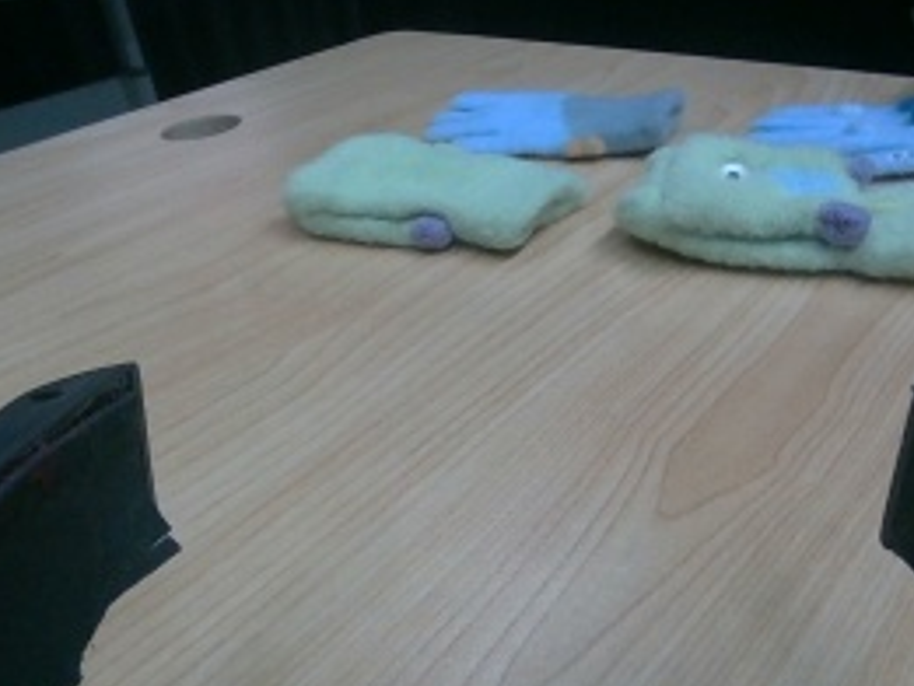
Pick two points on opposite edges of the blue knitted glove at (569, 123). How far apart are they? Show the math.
True size ≈ 12.9 cm
Edges: (428, 126), (677, 121)
Size in the image = √((677 − 428)² + (126 − 121)²) = 249 px
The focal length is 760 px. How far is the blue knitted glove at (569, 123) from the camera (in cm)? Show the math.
Distance = focal length × true size / size in the image = 760 × 12.9 / 249 = 39.4 cm
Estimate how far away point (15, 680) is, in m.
0.065
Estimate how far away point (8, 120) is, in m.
1.517
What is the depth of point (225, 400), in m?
0.228
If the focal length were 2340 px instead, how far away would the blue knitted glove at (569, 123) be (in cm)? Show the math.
Distance = focal length × true size / size in the image = 2340 × 12.9 / 249 = 121.2 cm
